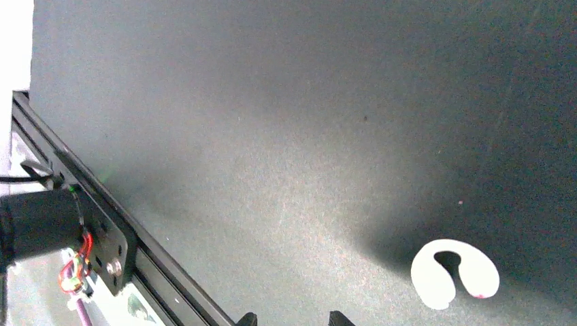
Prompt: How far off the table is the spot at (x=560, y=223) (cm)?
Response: Approx. 0.0 centimeters.

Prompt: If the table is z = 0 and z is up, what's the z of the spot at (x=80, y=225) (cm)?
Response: Approx. 2.2 centimeters.

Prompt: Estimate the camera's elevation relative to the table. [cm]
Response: Approx. 13.0 centimeters.

